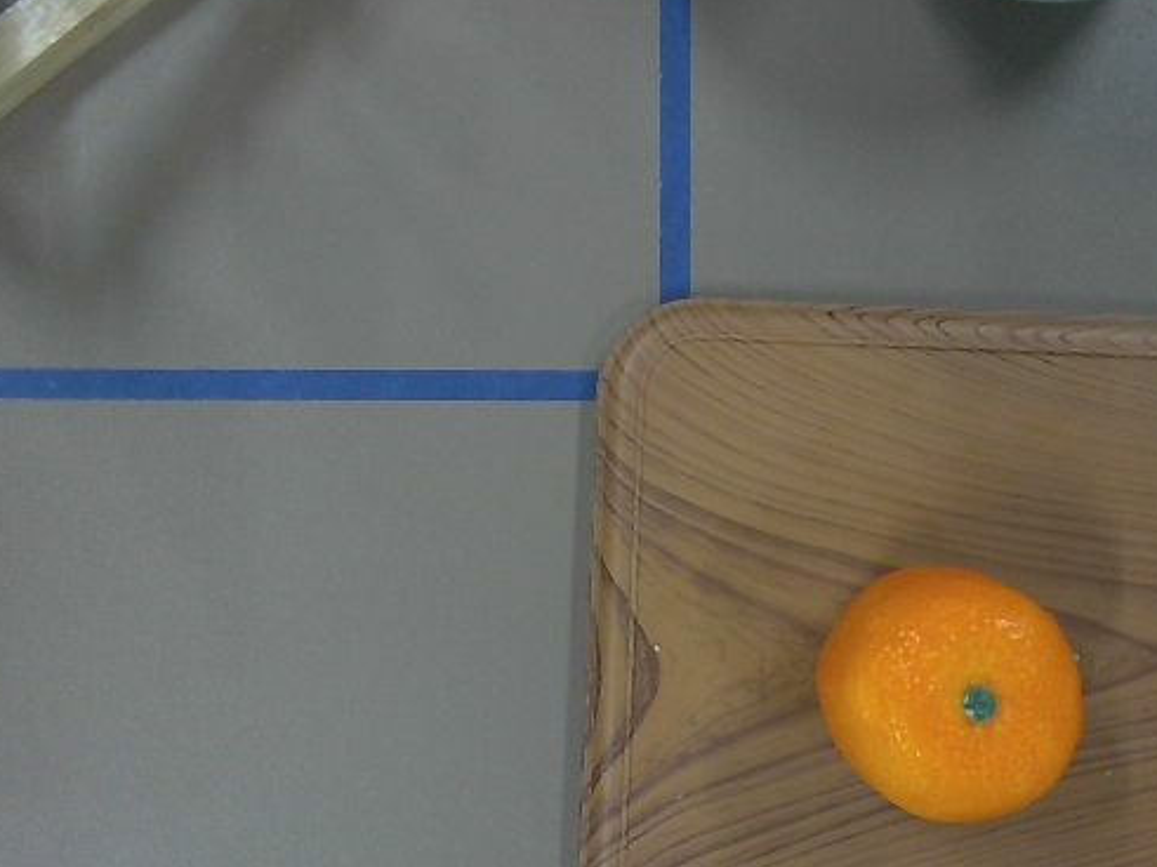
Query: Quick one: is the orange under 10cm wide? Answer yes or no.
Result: yes
